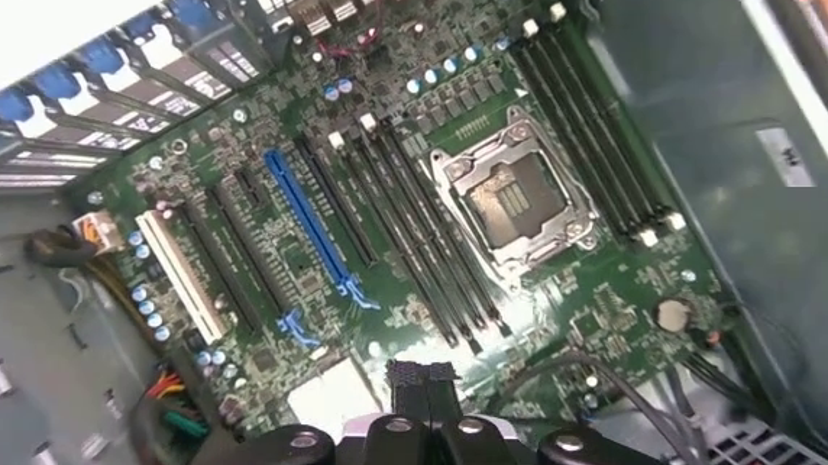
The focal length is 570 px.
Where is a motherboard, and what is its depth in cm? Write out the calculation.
Pixel: (433, 189)
Edge pixels: (193, 357), (617, 101)
Size in pixels = √((617 − 193)² + (357 − 101)²) = 495 px
Physical size ≈ 30.7 cm
Distance = focal length × physical size ÷ size in pixels = 570 × 30.7 ÷ 495 = 35.4 cm
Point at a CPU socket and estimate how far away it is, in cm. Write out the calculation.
Pixel: (514, 196)
Edge pixels: (478, 142), (552, 255)
Size in pixels = √((552 − 478)² + (255 − 142)²) = 135 px
Physical size ≈ 8.4 cm
Distance = focal length × physical size ÷ size in pixels = 570 × 8.4 ÷ 135 = 35.5 cm
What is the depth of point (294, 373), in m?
0.348
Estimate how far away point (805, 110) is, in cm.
21.6
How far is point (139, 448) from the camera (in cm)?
27.7
